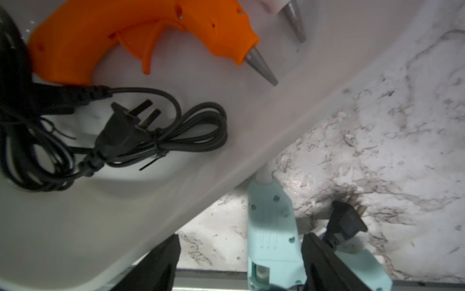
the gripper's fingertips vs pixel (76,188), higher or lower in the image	lower
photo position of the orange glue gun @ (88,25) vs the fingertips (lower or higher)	higher
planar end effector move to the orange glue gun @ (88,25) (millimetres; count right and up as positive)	[-82, +104]
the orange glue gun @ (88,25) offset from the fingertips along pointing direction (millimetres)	45
